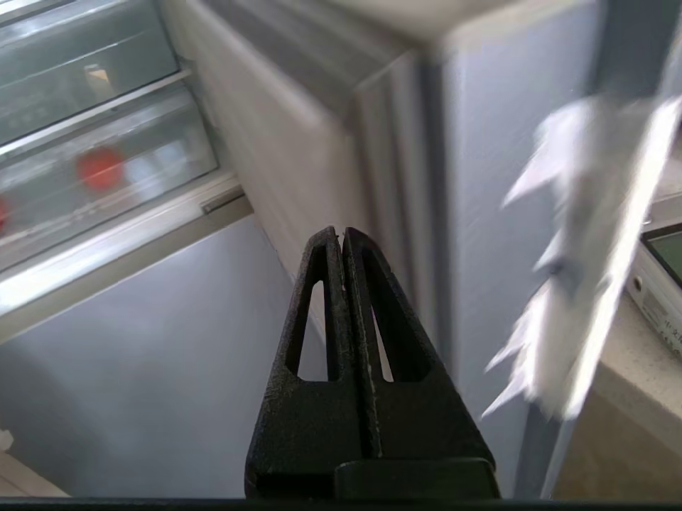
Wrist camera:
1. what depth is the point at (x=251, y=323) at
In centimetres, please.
86.3 cm.
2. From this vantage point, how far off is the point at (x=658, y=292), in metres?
0.373 m.
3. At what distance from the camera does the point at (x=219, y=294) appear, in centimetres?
78.9 cm.
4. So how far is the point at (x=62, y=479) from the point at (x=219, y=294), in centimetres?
48.2 cm.
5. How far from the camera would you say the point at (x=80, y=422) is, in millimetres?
780 mm.
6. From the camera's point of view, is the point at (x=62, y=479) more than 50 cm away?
Yes.
